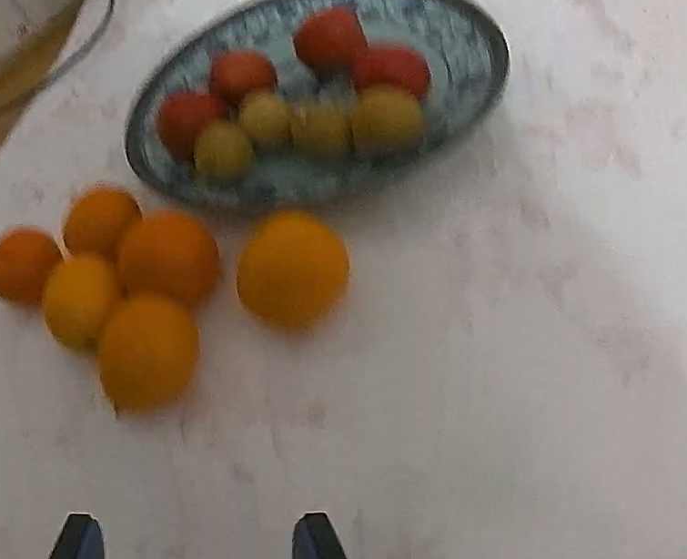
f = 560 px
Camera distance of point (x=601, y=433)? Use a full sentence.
The range from the camera to point (x=601, y=433) is 142mm.
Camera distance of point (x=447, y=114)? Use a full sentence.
The range from the camera to point (x=447, y=114) is 215mm.
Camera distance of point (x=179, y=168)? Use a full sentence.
The range from the camera to point (x=179, y=168) is 232mm.
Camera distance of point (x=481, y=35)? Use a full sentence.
The range from the camera to point (x=481, y=35) is 230mm.
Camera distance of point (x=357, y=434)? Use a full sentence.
The range from the camera to point (x=357, y=434) is 158mm.
